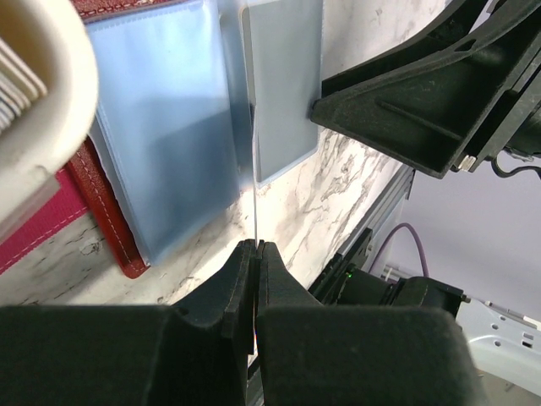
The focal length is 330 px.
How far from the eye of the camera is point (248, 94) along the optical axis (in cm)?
15.2

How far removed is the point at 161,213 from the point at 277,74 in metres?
0.09

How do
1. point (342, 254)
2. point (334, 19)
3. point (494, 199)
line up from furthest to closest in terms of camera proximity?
point (494, 199) > point (342, 254) > point (334, 19)

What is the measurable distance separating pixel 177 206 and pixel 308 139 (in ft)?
0.32

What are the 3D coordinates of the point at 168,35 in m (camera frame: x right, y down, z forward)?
(-0.036, -0.059, 0.112)

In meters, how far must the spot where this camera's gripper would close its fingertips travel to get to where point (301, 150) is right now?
0.08

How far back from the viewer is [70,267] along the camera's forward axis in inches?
4.84

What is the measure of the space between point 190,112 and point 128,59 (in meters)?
0.03

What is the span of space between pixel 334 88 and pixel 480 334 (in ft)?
1.04

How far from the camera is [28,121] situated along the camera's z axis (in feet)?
0.20

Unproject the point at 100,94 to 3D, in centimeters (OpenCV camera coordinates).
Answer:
(-5.3, -3.5, 10.0)

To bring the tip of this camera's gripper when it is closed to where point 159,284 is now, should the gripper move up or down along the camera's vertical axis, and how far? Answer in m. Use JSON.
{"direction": "down", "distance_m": 0.020}

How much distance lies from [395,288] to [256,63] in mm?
371

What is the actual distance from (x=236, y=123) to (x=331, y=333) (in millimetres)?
138

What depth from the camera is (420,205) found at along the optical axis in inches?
26.57

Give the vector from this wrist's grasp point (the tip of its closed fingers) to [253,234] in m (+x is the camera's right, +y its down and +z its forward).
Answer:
(-0.007, 0.000, 0.078)

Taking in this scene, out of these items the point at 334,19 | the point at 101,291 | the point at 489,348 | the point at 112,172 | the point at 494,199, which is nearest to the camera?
the point at 112,172

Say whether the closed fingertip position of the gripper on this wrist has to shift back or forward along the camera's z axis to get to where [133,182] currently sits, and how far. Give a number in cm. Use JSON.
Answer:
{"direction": "back", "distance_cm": 2.8}

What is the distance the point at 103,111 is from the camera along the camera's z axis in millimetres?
102

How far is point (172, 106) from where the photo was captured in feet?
0.41

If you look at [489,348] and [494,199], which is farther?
[494,199]

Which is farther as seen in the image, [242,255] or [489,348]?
[489,348]

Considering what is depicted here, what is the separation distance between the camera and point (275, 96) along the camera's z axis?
164 millimetres

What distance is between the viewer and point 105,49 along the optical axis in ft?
0.32

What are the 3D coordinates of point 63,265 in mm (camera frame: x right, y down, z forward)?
(-77, 21, 121)

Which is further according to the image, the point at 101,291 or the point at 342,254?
the point at 342,254

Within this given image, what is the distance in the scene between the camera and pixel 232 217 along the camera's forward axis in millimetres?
201
